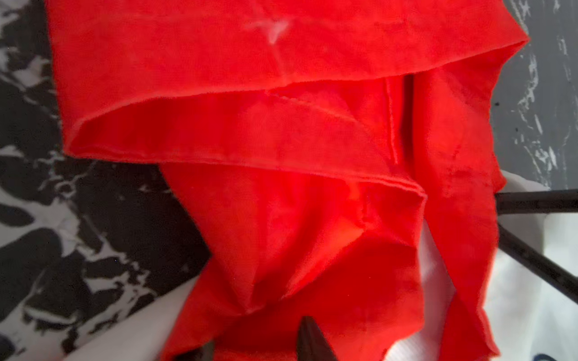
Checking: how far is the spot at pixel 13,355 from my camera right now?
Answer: The spot at pixel 13,355 appears at a camera distance of 7.0 cm.
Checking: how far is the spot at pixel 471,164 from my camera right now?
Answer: The spot at pixel 471,164 appears at a camera distance of 15.0 cm.
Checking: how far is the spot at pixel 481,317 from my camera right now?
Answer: The spot at pixel 481,317 appears at a camera distance of 14.3 cm.
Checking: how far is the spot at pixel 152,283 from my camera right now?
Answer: The spot at pixel 152,283 appears at a camera distance of 8.9 cm.
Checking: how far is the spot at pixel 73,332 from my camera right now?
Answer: The spot at pixel 73,332 appears at a camera distance of 7.7 cm.
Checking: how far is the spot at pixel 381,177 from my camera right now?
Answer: The spot at pixel 381,177 appears at a camera distance of 10.9 cm.
